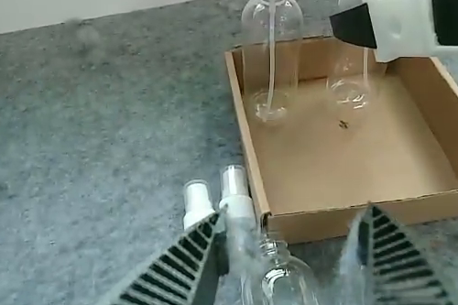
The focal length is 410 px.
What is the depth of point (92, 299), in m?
0.240
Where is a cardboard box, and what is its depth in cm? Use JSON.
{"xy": [423, 158], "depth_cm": 30.0}
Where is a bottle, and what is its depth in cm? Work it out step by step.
Pixel: (271, 15)
Edge pixels: (243, 31), (302, 31)
Apparent size = 302 - 243 = 59 px
Physical size ~ 4.0 cm
Depth = focal length * physical size / apparent size = 410 * 4.0 / 59 = 27.8 cm
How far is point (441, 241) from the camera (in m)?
0.260
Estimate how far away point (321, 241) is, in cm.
26.1
